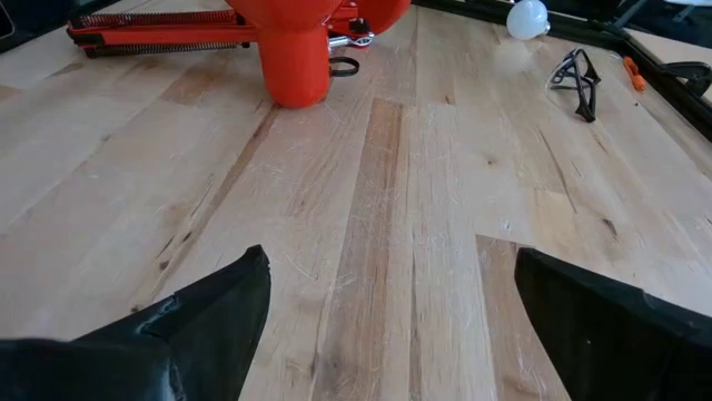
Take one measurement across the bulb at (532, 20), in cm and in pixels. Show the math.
Actual span ≈ 5.6 cm
Edges: (507, 20), (546, 20)
Span in the image = 546 − 507 = 39 px
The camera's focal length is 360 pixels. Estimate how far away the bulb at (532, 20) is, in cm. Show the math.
Distance from the camera = focal length × actual span / span in the image = 360 × 5.6 / 39 = 51.7 cm
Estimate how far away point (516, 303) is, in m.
0.213
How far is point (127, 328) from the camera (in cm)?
6.1
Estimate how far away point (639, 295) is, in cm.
7.3
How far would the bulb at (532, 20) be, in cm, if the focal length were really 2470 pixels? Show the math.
Distance from the camera = focal length × actual span / span in the image = 2470 × 5.6 / 39 = 354.7 cm
